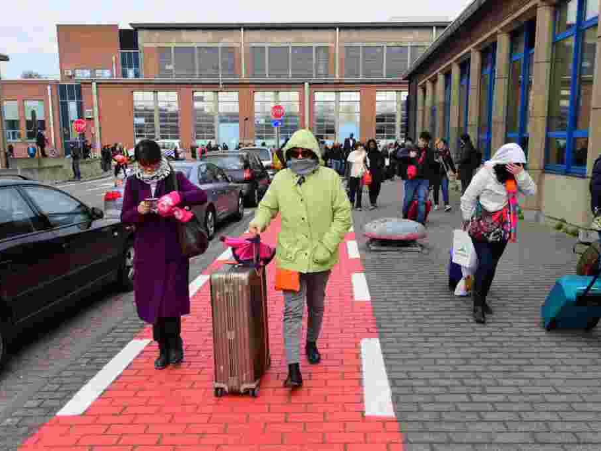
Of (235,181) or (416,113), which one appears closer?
(235,181)

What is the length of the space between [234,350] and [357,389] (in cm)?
95

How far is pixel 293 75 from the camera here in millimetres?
64659

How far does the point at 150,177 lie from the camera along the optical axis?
416 centimetres

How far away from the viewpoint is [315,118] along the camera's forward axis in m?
53.9

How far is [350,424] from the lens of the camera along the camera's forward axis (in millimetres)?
3392

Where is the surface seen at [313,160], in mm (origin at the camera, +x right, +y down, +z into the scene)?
(94, -463, 3786)

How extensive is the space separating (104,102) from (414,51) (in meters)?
35.9

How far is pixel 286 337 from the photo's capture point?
3.89 metres

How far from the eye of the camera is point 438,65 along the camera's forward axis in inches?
893

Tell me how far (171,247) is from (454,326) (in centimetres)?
281

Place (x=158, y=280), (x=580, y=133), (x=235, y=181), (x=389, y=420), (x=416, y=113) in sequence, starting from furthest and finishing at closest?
(x=416, y=113)
(x=235, y=181)
(x=580, y=133)
(x=158, y=280)
(x=389, y=420)

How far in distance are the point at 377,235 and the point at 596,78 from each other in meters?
4.62

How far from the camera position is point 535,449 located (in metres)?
3.07

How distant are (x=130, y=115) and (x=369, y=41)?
95.6ft

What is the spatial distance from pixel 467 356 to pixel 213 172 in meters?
8.31

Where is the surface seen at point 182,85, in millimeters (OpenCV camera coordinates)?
(-11687, -13856, 53188)

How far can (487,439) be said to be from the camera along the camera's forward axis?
3190mm

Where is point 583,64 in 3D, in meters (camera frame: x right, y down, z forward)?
(5.36, -3.05, 9.99)

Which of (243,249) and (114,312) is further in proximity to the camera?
(114,312)

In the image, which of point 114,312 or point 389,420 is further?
point 114,312

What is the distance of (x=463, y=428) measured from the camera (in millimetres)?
3323

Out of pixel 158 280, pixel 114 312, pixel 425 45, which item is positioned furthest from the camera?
pixel 425 45
